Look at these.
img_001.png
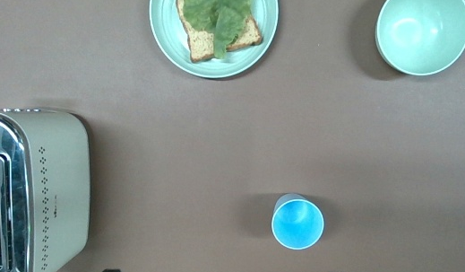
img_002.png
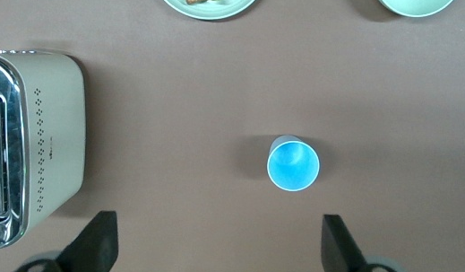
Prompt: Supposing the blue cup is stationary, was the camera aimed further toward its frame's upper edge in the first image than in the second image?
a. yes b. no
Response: a.

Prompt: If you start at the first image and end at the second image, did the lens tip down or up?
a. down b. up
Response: a.

